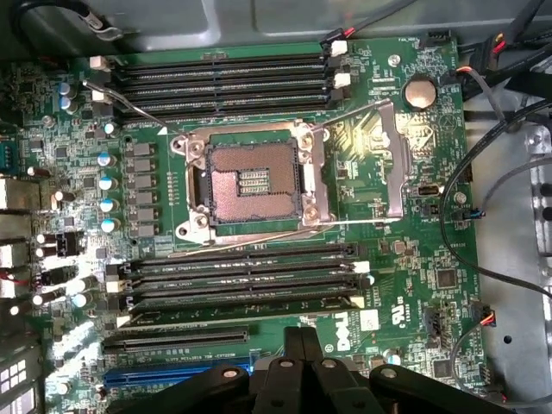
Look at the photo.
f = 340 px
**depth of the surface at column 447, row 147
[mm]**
Approximately 225 mm.

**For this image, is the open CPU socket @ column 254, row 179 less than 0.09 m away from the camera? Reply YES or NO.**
NO.

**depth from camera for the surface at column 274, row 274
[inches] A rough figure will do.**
Approximately 9 in.

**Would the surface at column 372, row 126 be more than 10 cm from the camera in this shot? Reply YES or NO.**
YES.

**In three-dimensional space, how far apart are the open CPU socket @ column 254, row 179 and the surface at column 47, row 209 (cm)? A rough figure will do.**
Approximately 13 cm.

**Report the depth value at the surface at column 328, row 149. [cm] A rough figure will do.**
Approximately 22 cm.

